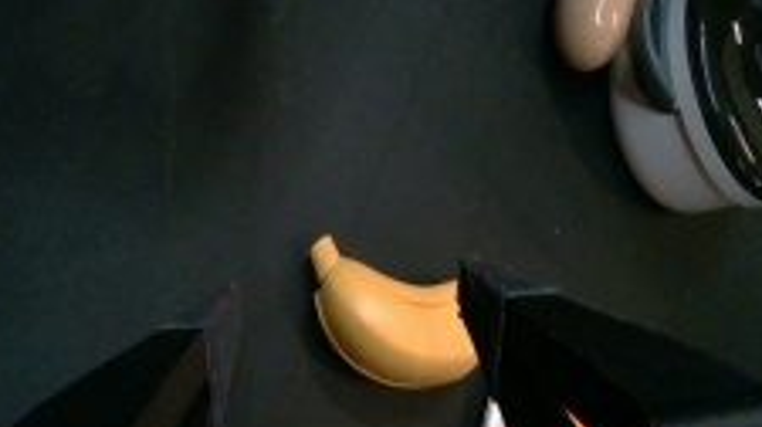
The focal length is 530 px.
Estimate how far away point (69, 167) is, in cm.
19.7
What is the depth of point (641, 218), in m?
0.304
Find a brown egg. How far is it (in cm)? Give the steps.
Pixel: (597, 1)
Opposite edges: (557, 6), (631, 6)
Apparent size = 631 - 557 = 74 px
Real size ≈ 3.7 cm
Distance = focal length × real size / apparent size = 530 × 3.7 / 74 = 26.5 cm
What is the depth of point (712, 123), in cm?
25.2
